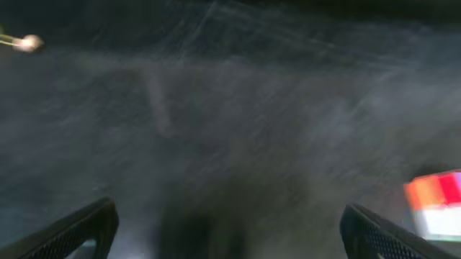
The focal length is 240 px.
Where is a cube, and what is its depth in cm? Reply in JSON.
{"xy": [436, 205], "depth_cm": 21.3}
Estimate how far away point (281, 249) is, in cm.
19.4
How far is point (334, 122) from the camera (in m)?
0.248
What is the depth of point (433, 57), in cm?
30.4
